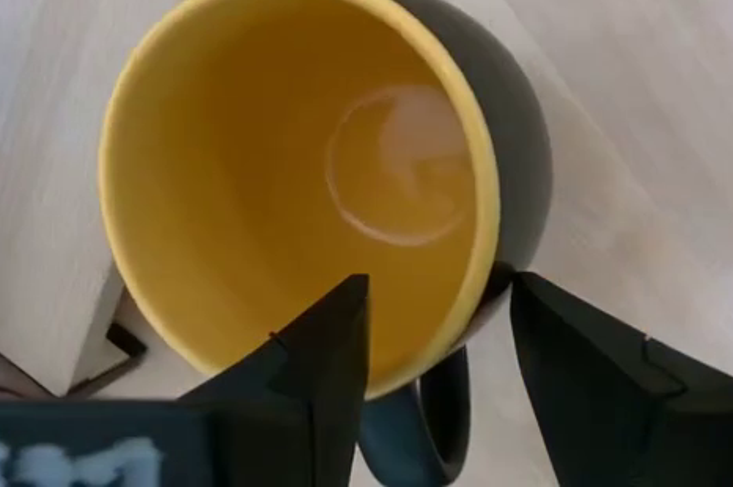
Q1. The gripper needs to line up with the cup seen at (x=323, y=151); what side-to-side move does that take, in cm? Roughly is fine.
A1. Left: 3 cm

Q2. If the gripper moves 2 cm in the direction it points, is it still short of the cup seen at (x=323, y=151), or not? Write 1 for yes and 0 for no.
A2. 1

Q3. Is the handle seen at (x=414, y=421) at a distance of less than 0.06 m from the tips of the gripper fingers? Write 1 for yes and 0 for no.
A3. 1

